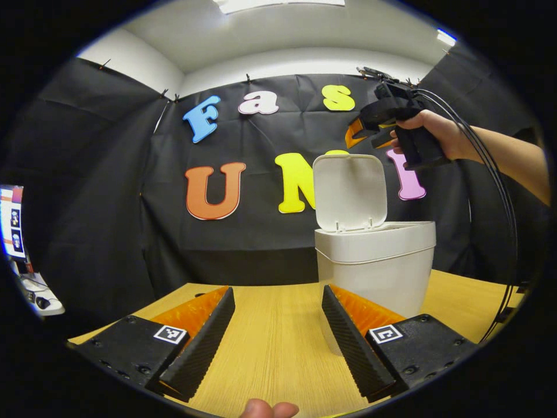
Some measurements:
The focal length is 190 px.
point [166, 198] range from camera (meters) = 0.758
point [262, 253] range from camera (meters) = 0.722
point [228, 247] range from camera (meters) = 0.734
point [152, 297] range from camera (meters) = 0.658
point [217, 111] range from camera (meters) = 0.839
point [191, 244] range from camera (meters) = 0.742
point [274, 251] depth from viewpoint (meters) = 0.720
